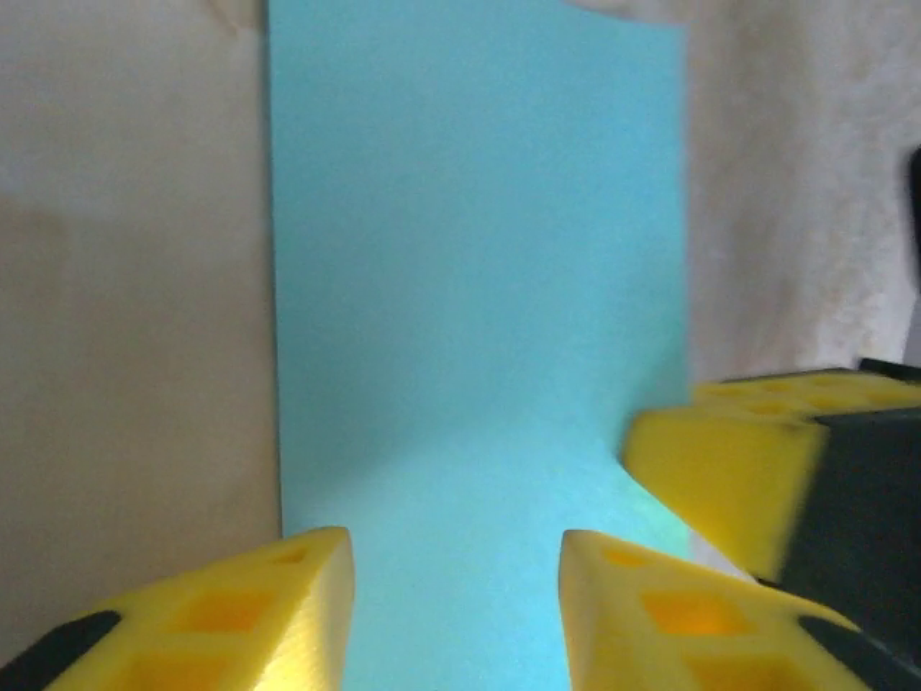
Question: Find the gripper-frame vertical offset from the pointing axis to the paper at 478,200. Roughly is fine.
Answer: 5 cm up

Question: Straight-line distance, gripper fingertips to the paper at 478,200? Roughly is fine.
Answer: 7 cm

